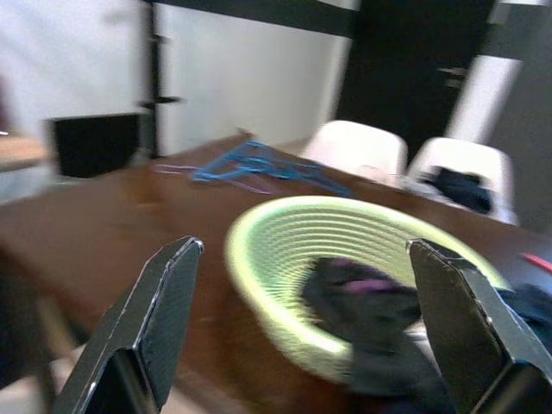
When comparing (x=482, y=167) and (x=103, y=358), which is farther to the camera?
(x=482, y=167)

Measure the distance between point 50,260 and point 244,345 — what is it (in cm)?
26.2

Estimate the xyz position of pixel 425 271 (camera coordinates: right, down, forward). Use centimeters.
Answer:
(4.2, 1.8, 10.0)

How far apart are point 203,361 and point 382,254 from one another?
0.919 ft

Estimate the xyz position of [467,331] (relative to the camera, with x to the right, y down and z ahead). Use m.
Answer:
(0.042, 0.028, 0.077)

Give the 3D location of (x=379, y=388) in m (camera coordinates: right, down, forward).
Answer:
(0.073, 0.130, 0.250)

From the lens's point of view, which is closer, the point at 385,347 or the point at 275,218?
the point at 385,347

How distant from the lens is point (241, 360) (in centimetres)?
33.7

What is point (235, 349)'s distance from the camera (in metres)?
0.347

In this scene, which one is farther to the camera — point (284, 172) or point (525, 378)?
point (284, 172)

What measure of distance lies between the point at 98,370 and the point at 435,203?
33.11 inches

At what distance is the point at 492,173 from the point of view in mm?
1163

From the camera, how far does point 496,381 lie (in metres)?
0.067

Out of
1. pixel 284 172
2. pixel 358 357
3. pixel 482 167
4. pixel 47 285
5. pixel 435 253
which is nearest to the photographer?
pixel 435 253

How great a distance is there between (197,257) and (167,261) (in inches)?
0.72

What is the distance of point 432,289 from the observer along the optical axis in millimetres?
96

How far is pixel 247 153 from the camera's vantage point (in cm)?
89.1

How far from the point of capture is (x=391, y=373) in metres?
0.250

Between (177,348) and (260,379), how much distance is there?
0.874ft

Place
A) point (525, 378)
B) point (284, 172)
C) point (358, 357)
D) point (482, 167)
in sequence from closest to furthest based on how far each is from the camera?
point (525, 378), point (358, 357), point (284, 172), point (482, 167)

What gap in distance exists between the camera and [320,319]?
382 millimetres

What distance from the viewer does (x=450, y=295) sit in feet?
0.281

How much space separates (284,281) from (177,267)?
1.202ft
